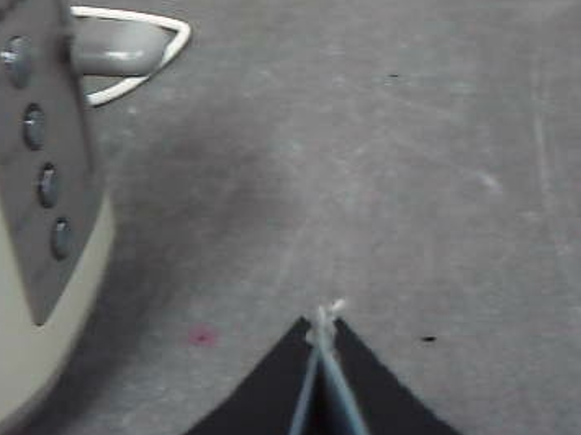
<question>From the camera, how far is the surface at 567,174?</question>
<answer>37.8cm.</answer>
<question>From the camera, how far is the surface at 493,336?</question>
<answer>28.8cm.</answer>
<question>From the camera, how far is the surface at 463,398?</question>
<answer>26.4cm.</answer>
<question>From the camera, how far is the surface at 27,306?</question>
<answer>22.7cm.</answer>
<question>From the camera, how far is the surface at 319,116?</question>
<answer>43.6cm.</answer>
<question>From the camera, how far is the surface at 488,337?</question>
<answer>28.7cm.</answer>
